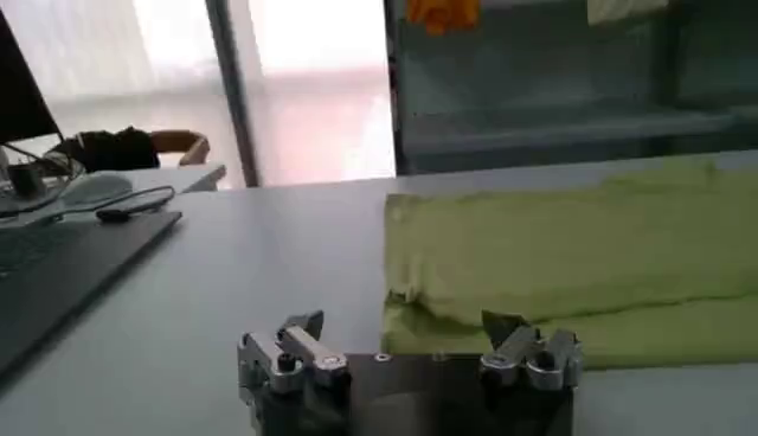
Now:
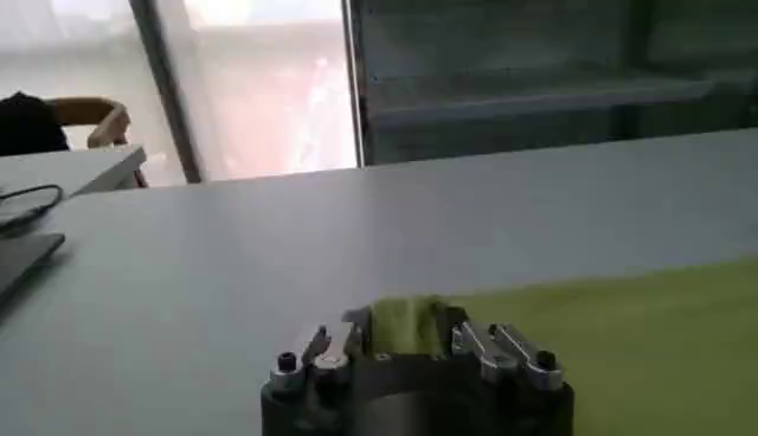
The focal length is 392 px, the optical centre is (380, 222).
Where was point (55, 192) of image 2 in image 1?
[170, 191]
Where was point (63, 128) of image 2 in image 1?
[158, 153]
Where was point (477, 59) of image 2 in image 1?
[509, 98]
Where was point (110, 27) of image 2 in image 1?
[197, 75]
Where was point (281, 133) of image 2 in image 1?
[333, 162]
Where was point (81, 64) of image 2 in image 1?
[176, 104]
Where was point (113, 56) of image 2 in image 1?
[200, 97]
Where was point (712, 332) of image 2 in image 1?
[575, 267]
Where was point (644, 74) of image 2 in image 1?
[668, 110]
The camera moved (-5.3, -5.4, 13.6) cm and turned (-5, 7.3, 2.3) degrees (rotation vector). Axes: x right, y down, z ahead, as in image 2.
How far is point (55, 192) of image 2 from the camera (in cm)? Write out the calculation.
Match in image 1: (170, 191)
Lens distortion: small
Without the rotation = (170, 191) rotated by (5, -7.3, -2.3) degrees = (96, 163)
Disparity in x = 96 - 55 = 41 px
Pixels from centre = 96 - 380 = -284 px
Depth = (focal length · move right - pixels from centre · move ahead) / disparity = (392 · (-5.3) - (-284) · 13.6) / 41 = (-2077.6 - (-3862.4)) / 41 = 1784.8 / 41 = 43.5 cm
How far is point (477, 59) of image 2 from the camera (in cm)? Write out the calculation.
Match in image 1: (509, 98)
Lens distortion: small
Without the rotation = (509, 98) rotated by (5, -7.3, -2.3) degrees = (453, 60)
Disparity in x = 453 - 477 = -24 px
Pixels from centre = 453 - 380 = 73 px
Depth = (focal length · move right - pixels from centre · move ahead) / disparity = (392 · (-5.3) - 73 · 13.6) / (-24) = (-2077.6 - 992.8) / (-24) = -3070.4 / (-24) = 127.9 cm
